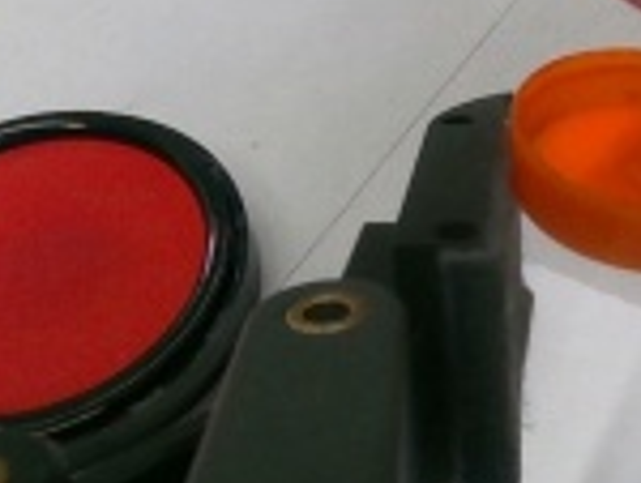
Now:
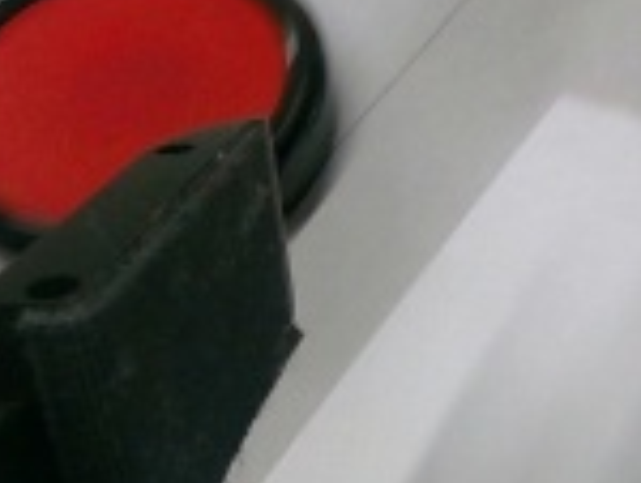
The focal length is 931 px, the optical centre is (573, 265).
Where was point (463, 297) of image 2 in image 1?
hidden
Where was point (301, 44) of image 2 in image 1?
[220, 215]
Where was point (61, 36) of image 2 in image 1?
out of view
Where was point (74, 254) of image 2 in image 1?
on the gripper
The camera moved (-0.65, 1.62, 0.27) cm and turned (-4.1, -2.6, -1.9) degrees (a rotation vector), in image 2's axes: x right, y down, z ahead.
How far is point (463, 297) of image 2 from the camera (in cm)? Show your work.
Same point in image 1: hidden, so can't triangulate
Depth by eye ~ 15.5 cm
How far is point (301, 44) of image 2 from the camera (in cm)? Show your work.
Same point in image 1: (220, 215)
Lens distortion: small
Corrected for the turn = (220, 215) rotated by (4.1, 2.6, 1.9) degrees = (268, 138)
Shift in y = 138 - 44 = 94 px
Pixels from centre = 138 - 265 = -127 px
Depth = (focal length * move down - pixels from centre * move ahead) / shift = (931 * 1.62 - (-127) * 0.27) / 94 = (1508.22 - (-34.29)) / 94 = 1542.51 / 94 = 16.4 cm
